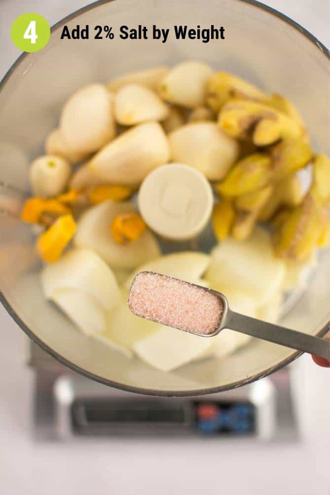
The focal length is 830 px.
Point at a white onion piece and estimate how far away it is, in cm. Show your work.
Position in the image: (176, 266)
Edge pixels: (128, 278), (209, 262)
Size in pixels = sqrt((209 - 128)^2 + (278 - 262)^2) = 83 px
Real size ≈ 4.3 cm
Depth = focal length * real size / size in pixels = 830 * 4.3 / 83 = 43.0 cm
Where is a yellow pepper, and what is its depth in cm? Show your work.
Position in the image: (56, 238)
Edge pixels: (42, 258), (72, 216)
Size in pixels = sqrt((72 - 42)^2 + (258 - 216)^2) = 52 px
Real size ≈ 2.7 cm
Depth = focal length * real size / size in pixels = 830 * 2.7 / 52 = 43.1 cm
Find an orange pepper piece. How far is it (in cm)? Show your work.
Position in the image: (41, 208)
Edge pixels: (20, 212), (69, 208)
Size in pixels = sqrt((69 - 20)^2 + (212 - 208)^2) = 49 px
Real size ≈ 2.6 cm
Depth = focal length * real size / size in pixels = 830 * 2.6 / 49 = 44.0 cm
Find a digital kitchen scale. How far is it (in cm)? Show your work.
Position in the image: (157, 413)
Edge pixels: (34, 402), (294, 415)
Size in pixels = sqrt((294 - 34)^2 + (415 - 402)^2) = 260 px
Real size ≈ 15.6 cm
Depth = focal length * real size / size in pixels = 830 * 15.6 / 260 = 49.8 cm
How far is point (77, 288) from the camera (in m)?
0.434
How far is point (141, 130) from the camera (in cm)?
43.2
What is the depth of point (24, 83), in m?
0.432
